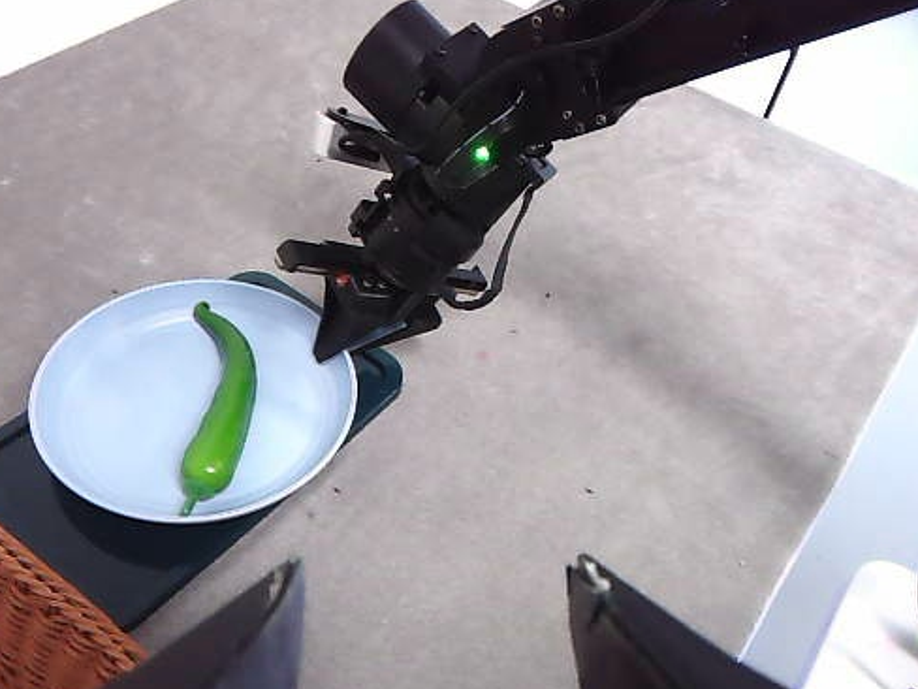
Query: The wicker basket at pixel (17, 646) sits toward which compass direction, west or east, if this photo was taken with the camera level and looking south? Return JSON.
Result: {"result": "east"}
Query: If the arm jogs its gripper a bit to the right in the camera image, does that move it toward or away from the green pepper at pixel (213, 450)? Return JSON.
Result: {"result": "away from"}
